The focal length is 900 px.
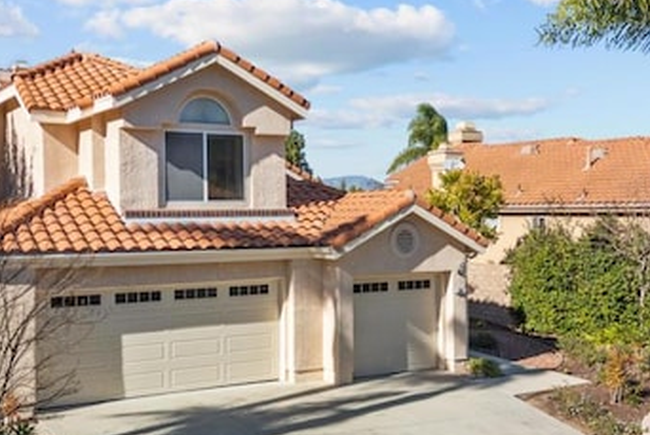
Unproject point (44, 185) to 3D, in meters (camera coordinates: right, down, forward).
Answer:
(-5.53, -0.64, 17.69)

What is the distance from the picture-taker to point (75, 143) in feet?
59.1

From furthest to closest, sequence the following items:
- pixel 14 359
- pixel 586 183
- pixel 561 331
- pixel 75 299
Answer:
pixel 586 183
pixel 561 331
pixel 75 299
pixel 14 359

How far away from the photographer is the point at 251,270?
17.2 metres

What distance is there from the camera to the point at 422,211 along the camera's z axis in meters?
18.3

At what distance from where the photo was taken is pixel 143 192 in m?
16.7

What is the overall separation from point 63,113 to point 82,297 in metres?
4.08

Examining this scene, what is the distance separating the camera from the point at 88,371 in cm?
1561

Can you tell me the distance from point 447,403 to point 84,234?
23.5 feet

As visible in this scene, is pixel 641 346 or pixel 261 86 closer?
pixel 261 86

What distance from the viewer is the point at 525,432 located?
14839 mm

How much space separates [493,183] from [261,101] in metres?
9.95

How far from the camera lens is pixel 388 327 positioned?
18646 millimetres

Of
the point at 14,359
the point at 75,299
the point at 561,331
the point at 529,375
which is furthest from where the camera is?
the point at 561,331

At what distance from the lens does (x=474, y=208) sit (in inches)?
995

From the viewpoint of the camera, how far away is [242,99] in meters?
17.7

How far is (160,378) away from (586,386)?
838 cm

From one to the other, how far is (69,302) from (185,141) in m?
3.87

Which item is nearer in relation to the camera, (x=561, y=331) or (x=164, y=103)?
(x=164, y=103)

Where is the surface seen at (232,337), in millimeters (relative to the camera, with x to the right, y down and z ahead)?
(-1758, 2283, 17108)

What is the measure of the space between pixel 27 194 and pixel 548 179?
726 inches

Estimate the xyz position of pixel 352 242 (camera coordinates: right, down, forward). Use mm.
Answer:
(526, 473, 17174)

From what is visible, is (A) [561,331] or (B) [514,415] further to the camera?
(A) [561,331]
